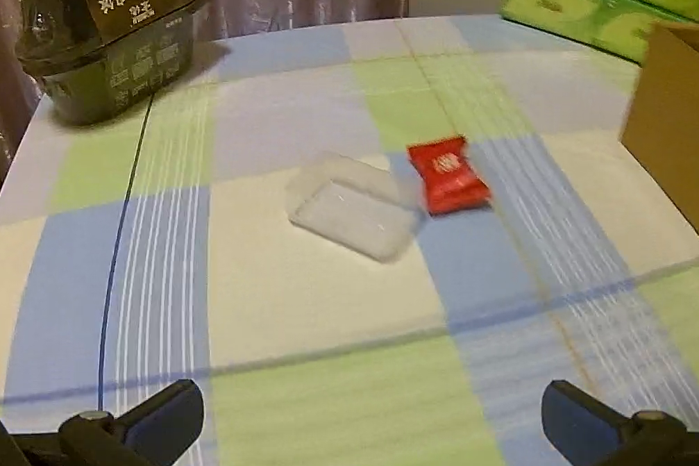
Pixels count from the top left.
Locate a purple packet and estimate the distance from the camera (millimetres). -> I don't see the purple packet anywhere in the frame.
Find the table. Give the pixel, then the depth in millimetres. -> (315, 373), 291 mm
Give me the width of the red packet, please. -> I'd estimate 39 mm.
